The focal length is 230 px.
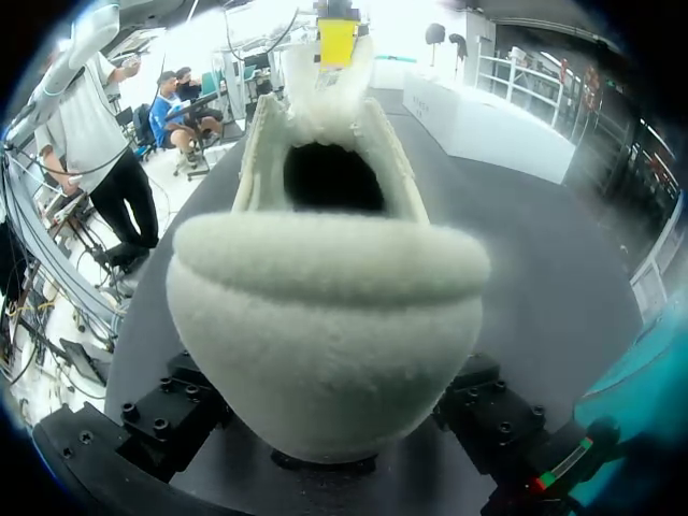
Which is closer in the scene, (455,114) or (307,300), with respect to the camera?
(307,300)

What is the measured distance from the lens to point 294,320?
4.2 cm

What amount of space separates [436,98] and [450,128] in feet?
0.28

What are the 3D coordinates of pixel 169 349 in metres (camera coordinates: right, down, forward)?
(-0.124, 0.067, 0.124)

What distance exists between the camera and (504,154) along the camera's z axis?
0.27 metres

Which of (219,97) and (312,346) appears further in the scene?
(219,97)

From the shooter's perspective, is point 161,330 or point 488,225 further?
point 488,225

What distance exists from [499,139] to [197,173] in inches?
93.50

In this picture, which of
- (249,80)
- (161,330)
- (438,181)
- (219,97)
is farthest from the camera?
(249,80)

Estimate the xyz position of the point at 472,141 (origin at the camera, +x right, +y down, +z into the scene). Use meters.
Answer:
(0.204, -0.178, 0.265)

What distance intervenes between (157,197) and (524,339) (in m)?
2.68

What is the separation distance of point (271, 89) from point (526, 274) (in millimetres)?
3940

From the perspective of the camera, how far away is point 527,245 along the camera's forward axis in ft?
0.57

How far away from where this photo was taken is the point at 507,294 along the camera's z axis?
0.469ft

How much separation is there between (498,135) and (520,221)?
0.517 feet

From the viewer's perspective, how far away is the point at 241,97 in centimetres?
161.9

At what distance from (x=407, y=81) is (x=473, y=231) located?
50.1cm

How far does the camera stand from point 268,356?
41mm

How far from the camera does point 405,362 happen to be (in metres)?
0.04

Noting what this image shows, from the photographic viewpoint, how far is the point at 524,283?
14.7 cm

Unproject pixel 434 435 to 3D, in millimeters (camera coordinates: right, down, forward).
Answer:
(54, 98, 89)

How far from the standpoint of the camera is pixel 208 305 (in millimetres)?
42

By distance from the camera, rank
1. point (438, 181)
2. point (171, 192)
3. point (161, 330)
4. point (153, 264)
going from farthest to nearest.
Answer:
point (171, 192) > point (438, 181) > point (153, 264) > point (161, 330)
